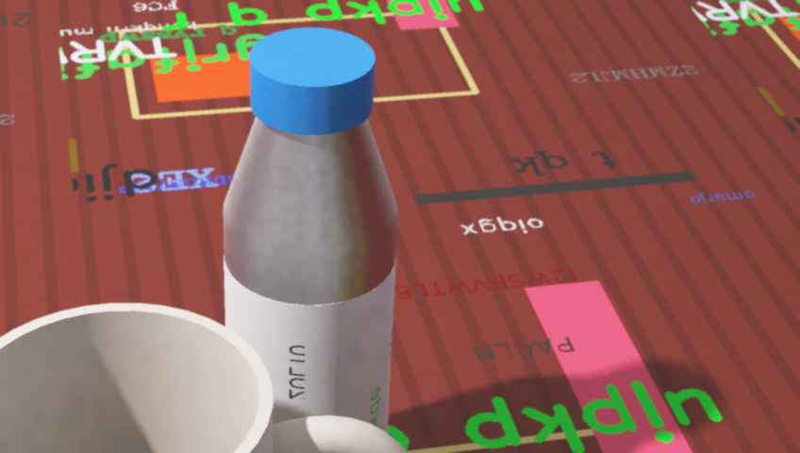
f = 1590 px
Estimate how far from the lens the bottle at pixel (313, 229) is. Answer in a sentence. Along the camera's viewing axis, the bottle at pixel (313, 229) is 15.1 in out.
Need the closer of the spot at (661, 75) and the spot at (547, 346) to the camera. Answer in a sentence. Comparing how far the spot at (661, 75) and the spot at (547, 346) are from the camera, the nearer is the spot at (547, 346).
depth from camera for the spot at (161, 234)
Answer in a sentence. In camera coordinates, the spot at (161, 234) has a depth of 22.3 in.
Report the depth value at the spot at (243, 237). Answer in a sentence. Relative to the camera, the spot at (243, 237) sits at a depth of 15.4 in.
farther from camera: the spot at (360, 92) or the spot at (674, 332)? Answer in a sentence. Comparing the spot at (360, 92) with the spot at (674, 332), the object at greater depth is the spot at (674, 332).
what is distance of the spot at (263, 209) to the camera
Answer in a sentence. In camera coordinates, the spot at (263, 209) has a depth of 15.2 in.
